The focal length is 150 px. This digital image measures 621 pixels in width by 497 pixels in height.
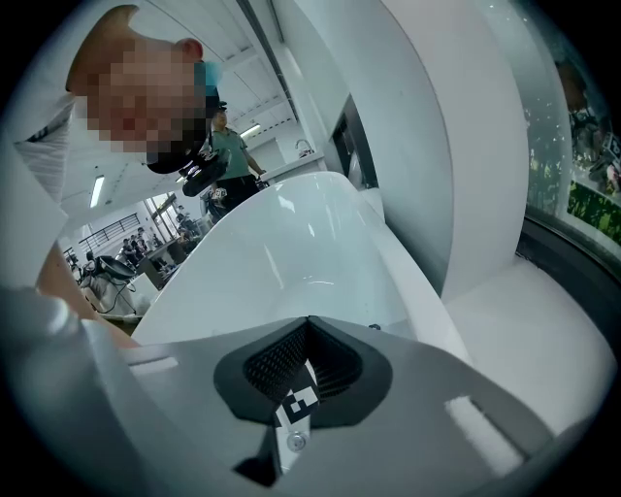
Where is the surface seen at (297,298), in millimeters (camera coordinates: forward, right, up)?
(705, -65, -265)

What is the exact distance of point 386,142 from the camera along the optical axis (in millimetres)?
190

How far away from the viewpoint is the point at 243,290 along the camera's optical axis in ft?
2.100

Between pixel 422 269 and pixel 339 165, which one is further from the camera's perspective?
pixel 339 165

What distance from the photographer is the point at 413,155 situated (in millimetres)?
141

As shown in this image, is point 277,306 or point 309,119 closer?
point 277,306

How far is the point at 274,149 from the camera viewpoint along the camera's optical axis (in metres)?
4.568

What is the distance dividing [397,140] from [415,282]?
18.9 cm

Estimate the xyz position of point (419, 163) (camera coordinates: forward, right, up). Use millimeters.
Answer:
(137, 131, 99)

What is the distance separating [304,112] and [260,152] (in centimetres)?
407.8

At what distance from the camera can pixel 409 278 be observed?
0.131 meters

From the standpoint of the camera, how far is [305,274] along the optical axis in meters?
0.782

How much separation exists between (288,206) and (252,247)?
298mm

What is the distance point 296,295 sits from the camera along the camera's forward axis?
722 millimetres

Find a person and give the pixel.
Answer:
(228, 146)

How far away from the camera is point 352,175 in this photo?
4.187ft

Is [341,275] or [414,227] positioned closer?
[414,227]

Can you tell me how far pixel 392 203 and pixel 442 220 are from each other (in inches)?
5.52
